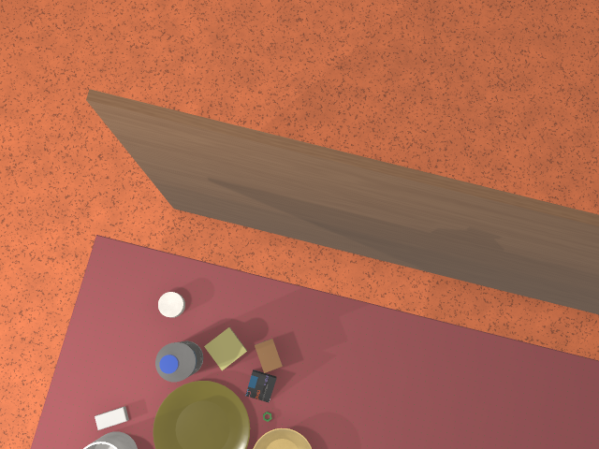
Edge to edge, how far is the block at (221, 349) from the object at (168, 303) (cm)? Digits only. 8
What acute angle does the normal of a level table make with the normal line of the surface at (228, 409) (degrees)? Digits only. 24
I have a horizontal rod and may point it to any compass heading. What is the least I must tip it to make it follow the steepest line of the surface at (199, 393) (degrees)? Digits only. 27
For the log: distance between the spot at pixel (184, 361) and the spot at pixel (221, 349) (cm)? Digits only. 15
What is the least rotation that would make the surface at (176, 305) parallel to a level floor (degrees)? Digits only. 1
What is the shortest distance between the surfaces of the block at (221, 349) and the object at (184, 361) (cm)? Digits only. 1
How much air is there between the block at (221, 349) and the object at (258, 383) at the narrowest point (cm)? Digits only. 4
